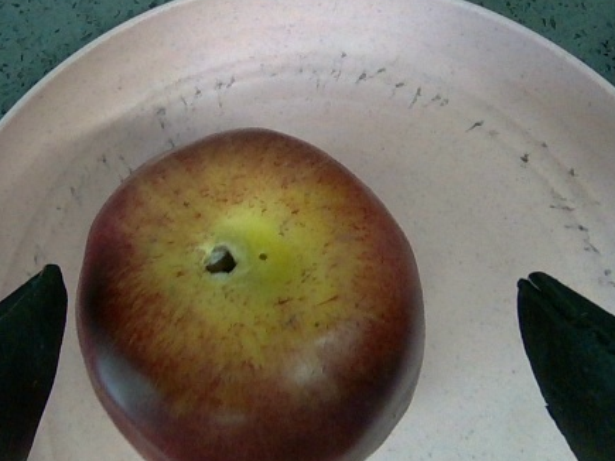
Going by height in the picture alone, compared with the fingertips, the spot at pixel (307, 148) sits higher.
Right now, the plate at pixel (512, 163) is 11.3 centimeters from the gripper tips.
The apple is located 0.7 centimeters from the end effector's fingertips.
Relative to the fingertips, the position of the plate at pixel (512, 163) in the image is higher.
